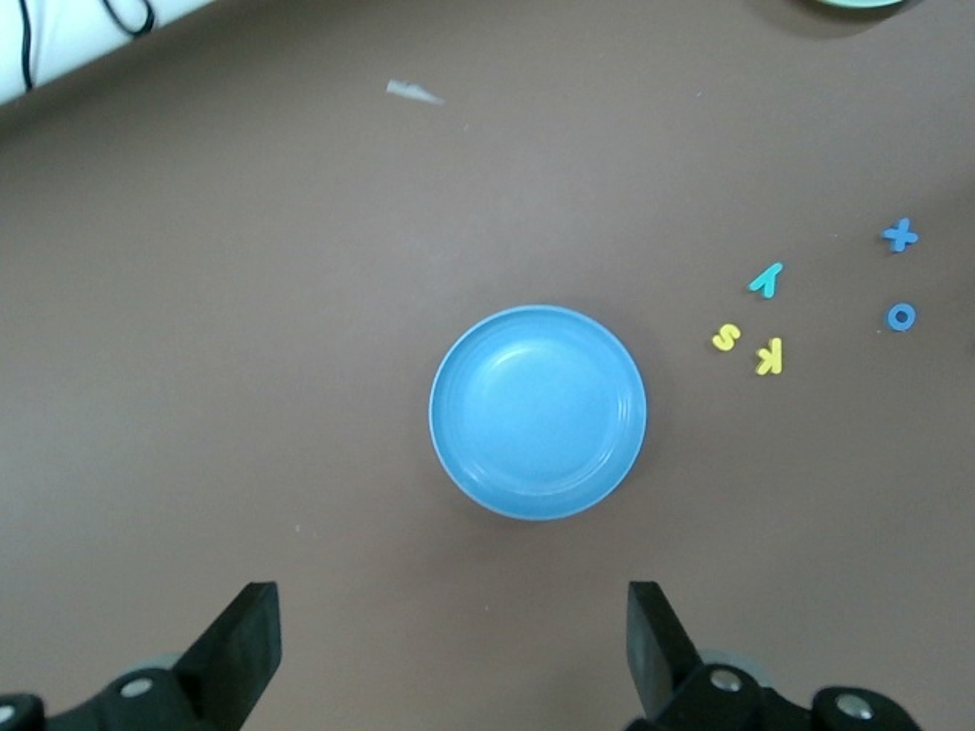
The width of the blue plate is 19.6 cm.
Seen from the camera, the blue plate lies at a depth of 55.4 cm.
